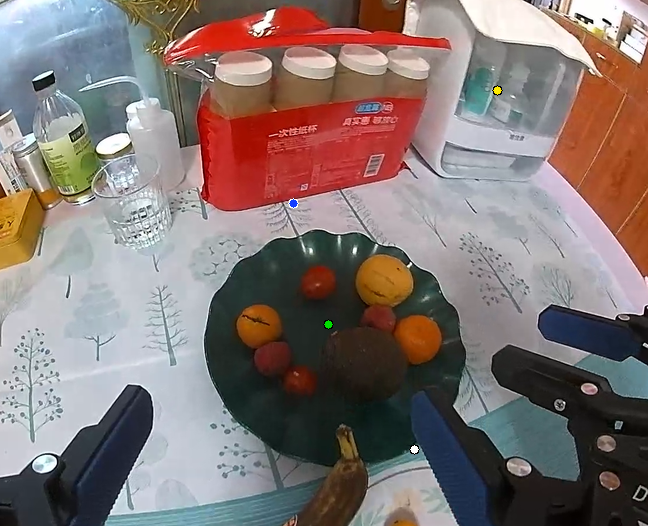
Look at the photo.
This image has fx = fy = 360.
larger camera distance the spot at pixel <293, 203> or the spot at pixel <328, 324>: the spot at pixel <293, 203>
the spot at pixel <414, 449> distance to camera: 280 millimetres
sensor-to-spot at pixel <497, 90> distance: 449 millimetres
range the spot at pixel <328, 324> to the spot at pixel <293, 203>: 186 millimetres
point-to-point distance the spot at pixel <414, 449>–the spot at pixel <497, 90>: 488 millimetres
